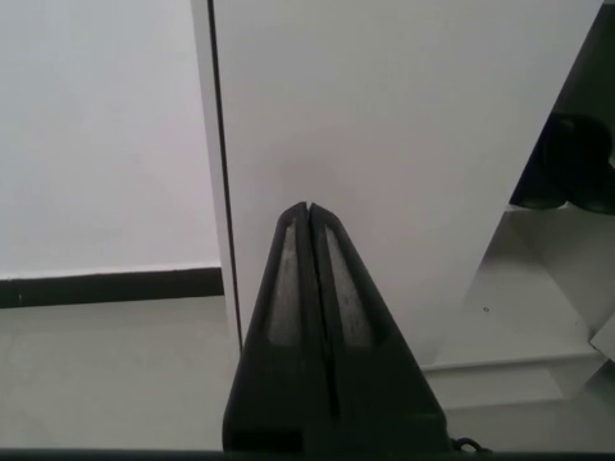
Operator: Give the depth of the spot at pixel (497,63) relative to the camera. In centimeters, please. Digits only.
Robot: 29.5
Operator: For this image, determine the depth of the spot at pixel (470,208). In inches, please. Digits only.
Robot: 15.1
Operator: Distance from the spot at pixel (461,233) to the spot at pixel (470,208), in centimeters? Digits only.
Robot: 3.0
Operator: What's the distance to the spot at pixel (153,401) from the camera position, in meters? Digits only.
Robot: 0.657
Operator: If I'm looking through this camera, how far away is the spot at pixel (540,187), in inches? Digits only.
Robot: 19.8
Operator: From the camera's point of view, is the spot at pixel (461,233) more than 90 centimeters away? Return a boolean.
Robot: false
